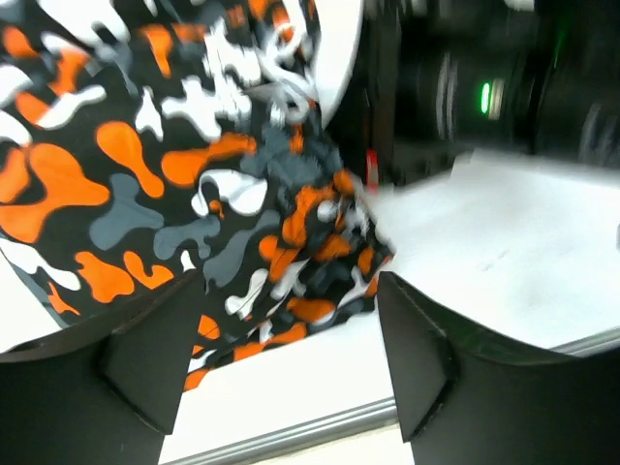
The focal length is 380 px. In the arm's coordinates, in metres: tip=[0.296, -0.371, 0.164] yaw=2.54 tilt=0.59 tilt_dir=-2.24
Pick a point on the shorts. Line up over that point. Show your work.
Shorts: at (145, 165)
Going straight down, the gripper lands at: (288, 220)
Gap right in the image ≈ -0.083 m
Gap up in the image ≈ 0.034 m
Image right, in the arm's axes = (cos(yaw), sin(yaw)) = (cos(2.54), sin(2.54)) = (-0.824, 0.566)
Image up, in the arm's axes = (-sin(yaw), cos(yaw)) = (-0.566, -0.824)
Move = gap right * image right + gap up * image up = -0.083 * (-0.824, 0.566) + 0.034 * (-0.566, -0.824) = (0.049, -0.075) m
Target = tip + move = (0.296, -0.371) + (0.049, -0.075) = (0.345, -0.446) m
Length of the move = sqrt(0.049^2 + (-0.075)^2) = 0.090 m
Already lined up (within 0.02 m)? 0.090 >= 0.02, so no
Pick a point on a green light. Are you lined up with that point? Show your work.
Green light: at (484, 97)
Going straight down, the gripper lands at: (288, 220)
Gap right in the image ≈ 0.076 m
Gap up in the image ≈ 0.068 m
Image right, in the arm's axes = (cos(yaw), sin(yaw)) = (cos(2.54), sin(2.54)) = (-0.824, 0.566)
Image up, in the arm's axes = (-sin(yaw), cos(yaw)) = (-0.566, -0.824)
Move = gap right * image right + gap up * image up = 0.076 * (-0.824, 0.566) + 0.068 * (-0.566, -0.824) = (-0.101, -0.013) m
Target = tip + move = (0.296, -0.371) + (-0.101, -0.013) = (0.195, -0.384) m
Length of the move = sqrt((-0.101)^2 + (-0.013)^2) = 0.102 m
Lined up (within 0.02 m)? 0.102 >= 0.02, so no
